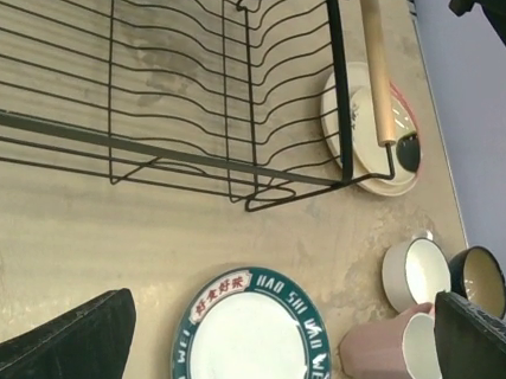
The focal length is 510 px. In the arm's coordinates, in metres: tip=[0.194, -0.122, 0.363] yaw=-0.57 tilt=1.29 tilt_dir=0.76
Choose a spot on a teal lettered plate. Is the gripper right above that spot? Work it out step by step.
Teal lettered plate: at (250, 348)
Going straight down, the gripper lands at: (7, 366)
Error right in the image ~ 0.228 m
Error up in the image ~ 0.032 m
Image right, in the arm's axes = (cos(yaw), sin(yaw)) = (cos(-0.57), sin(-0.57)) = (0.842, -0.540)
Image up, in the arm's axes = (-sin(yaw), cos(yaw)) = (0.540, 0.842)
Move = error right * image right + error up * image up = 0.228 * (0.842, -0.540) + 0.032 * (0.540, 0.842) = (0.209, -0.096) m
Target = tip + move = (0.194, -0.122) + (0.209, -0.096) = (0.403, -0.218) m
Distance to move = sqrt(0.209**2 + (-0.096)**2) = 0.230 m
Lined up (within 0.02 m)? 0.230 >= 0.02, so no
